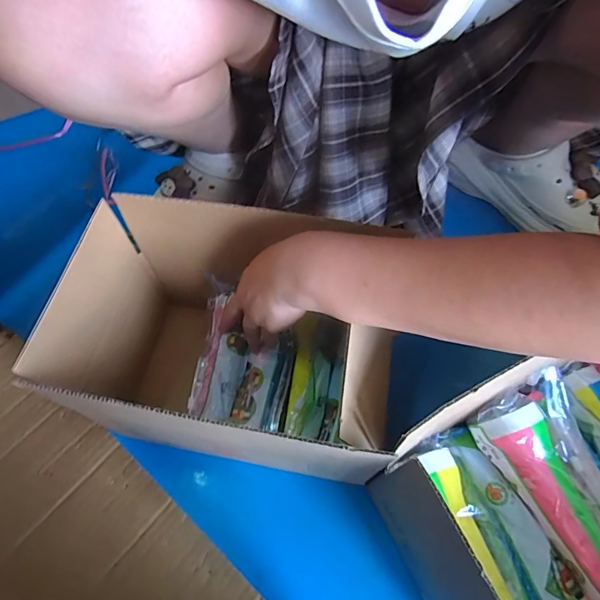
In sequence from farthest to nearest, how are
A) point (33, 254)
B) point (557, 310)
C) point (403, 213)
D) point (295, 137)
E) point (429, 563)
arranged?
1. point (33, 254)
2. point (403, 213)
3. point (295, 137)
4. point (429, 563)
5. point (557, 310)

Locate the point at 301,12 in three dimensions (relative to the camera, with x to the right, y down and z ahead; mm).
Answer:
(1, -149, 223)

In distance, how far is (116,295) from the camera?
1.329 feet

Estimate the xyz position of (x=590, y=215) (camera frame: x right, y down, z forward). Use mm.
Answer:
(357, -104, 530)

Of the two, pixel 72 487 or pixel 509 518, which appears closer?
pixel 509 518

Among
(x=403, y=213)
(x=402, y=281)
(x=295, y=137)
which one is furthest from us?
(x=403, y=213)

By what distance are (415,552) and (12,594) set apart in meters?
0.366

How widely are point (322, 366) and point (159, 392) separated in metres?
0.192

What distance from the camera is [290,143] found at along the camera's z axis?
1.328 feet

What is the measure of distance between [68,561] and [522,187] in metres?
0.661

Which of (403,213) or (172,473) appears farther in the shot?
(403,213)

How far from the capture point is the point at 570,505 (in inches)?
12.38

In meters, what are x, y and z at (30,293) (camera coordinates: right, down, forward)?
(-0.355, -0.008, 0.545)

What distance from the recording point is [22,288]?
54.5 cm

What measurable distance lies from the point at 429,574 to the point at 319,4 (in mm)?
393

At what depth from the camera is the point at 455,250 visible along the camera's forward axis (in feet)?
0.854

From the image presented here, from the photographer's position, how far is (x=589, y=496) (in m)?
0.331

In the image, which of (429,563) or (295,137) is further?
(295,137)

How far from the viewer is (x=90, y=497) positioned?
0.415 m

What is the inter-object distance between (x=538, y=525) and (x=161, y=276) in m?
0.418

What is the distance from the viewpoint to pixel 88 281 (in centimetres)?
35.5

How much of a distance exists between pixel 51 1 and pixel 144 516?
16.23 inches

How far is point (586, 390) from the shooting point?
37.1cm
